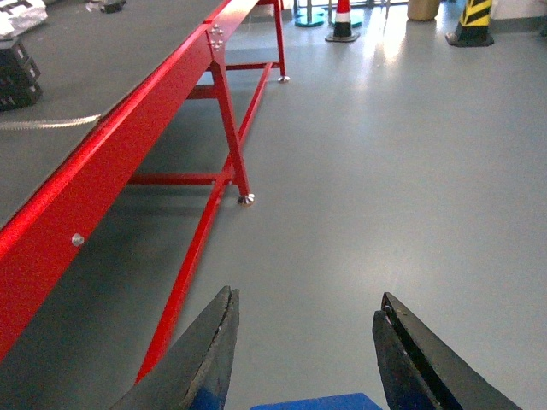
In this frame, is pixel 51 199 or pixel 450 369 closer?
pixel 450 369

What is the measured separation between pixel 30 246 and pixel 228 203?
4.010ft

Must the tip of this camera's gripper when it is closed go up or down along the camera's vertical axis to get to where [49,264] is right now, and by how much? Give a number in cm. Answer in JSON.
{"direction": "down", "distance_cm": 5.3}

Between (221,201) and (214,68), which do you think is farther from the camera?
(221,201)

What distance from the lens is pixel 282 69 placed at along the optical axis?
2655 millimetres

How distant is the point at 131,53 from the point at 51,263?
2.151 ft

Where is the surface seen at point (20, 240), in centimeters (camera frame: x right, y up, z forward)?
(-33.8, -3.6, 44.5)

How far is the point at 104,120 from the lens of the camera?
65.5 centimetres

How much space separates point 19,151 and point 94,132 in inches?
4.68

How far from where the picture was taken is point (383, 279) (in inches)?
50.23

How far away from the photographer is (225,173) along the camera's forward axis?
161.2 centimetres

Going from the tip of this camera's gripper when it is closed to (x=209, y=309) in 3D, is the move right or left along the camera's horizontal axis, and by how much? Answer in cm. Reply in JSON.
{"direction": "left", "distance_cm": 2.6}

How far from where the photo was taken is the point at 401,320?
0.084 metres

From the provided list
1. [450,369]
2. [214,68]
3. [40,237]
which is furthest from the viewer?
[214,68]

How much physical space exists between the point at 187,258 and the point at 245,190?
0.488 meters

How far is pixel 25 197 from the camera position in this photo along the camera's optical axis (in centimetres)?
47.4

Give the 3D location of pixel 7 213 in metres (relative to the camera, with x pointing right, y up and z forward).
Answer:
(-0.362, -0.002, 0.454)

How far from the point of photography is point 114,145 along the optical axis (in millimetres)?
636

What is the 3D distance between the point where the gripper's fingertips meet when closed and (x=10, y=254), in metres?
0.485

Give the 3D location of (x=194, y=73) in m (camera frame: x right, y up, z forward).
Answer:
(-0.250, 0.404, 0.993)

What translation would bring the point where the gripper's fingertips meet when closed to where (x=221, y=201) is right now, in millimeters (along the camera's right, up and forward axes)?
(-300, 79, 1599)

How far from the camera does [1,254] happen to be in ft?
1.382

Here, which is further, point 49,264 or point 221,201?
point 221,201

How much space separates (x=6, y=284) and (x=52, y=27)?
1160 millimetres

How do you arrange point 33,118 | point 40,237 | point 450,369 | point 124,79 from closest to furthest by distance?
point 450,369, point 40,237, point 33,118, point 124,79

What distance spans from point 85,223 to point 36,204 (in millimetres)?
90

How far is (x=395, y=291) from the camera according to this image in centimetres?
123.4
